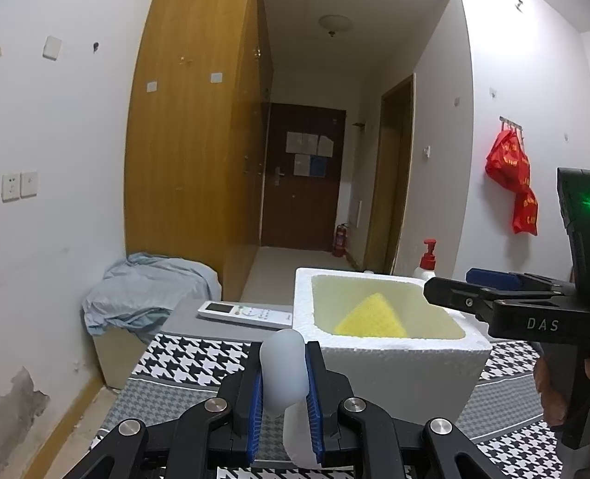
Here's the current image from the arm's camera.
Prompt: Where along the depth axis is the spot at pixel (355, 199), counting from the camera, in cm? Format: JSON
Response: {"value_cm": 364.2}

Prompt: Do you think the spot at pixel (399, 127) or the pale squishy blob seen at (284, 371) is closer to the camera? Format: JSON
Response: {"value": "pale squishy blob seen at (284, 371)"}

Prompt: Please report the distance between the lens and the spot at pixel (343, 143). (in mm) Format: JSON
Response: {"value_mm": 3799}

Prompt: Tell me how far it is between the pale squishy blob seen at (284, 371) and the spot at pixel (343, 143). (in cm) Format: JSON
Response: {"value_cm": 402.5}

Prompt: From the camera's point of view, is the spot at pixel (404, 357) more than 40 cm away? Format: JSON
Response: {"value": false}

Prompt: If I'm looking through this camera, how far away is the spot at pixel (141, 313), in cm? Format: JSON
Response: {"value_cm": 98.0}

